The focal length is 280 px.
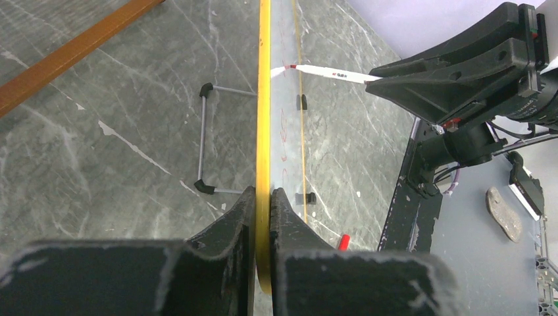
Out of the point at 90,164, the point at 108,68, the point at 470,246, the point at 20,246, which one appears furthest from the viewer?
the point at 470,246

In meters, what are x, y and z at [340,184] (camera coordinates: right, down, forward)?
(0.105, 0.042, 0.478)

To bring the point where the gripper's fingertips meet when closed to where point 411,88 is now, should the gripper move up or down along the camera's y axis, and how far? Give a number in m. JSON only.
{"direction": "up", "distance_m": 0.085}

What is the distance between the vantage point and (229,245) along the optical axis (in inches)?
2.94

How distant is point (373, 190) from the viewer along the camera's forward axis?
514 mm

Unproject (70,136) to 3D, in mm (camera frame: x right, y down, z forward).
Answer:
(-225, -25, 304)

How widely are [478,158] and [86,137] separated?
598 millimetres

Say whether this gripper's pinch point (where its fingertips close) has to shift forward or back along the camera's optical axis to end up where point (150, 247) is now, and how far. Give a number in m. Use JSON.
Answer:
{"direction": "back", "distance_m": 0.114}

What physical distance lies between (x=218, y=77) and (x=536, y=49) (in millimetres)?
356

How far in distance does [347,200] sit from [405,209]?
14.2 centimetres

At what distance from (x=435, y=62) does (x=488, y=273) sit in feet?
1.910

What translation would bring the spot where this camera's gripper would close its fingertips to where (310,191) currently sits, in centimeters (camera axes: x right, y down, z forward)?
(5.6, 3.2, 29.3)

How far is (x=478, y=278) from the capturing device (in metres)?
0.589

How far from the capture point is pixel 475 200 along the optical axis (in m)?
0.681

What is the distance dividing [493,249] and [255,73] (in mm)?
671

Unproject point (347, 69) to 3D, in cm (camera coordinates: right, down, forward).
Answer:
(14.4, -18.9, 59.1)

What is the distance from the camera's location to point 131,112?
0.344 meters

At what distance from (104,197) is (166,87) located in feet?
0.528

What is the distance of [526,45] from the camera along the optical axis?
203 mm

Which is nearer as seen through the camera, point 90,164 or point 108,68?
point 90,164

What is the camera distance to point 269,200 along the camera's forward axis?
0.122m

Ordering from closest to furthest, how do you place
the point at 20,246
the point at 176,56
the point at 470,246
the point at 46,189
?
the point at 20,246 → the point at 46,189 → the point at 176,56 → the point at 470,246

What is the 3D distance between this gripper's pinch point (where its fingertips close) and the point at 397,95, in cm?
19.8

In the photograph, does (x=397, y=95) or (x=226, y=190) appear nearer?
(x=397, y=95)

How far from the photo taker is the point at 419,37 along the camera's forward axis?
0.717 m

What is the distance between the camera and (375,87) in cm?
28.3
